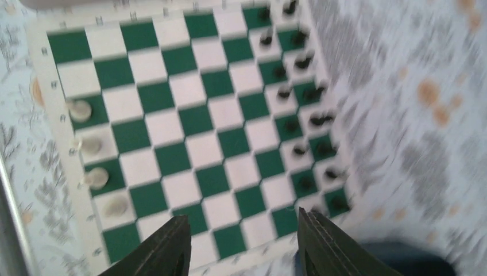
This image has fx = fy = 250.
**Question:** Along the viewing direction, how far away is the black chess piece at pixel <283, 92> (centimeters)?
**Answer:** 31.6 centimetres.

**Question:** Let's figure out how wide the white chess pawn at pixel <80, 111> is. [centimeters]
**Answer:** 2.2 centimetres.

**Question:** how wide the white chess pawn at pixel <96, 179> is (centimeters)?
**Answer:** 2.3 centimetres.

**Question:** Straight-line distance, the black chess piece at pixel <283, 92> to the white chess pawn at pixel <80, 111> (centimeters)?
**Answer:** 23.5 centimetres.

